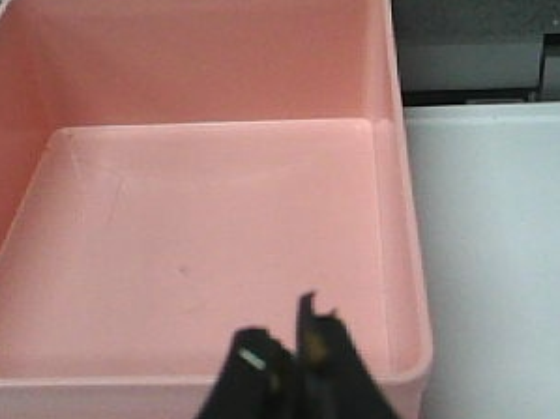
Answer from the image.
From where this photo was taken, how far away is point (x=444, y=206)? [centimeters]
Estimated at 55.0 cm.
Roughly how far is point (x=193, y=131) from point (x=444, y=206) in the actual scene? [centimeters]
Straight line: 17.8 cm.
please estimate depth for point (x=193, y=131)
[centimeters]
Approximately 61.9 cm.
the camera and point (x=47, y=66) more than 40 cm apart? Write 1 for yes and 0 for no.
1
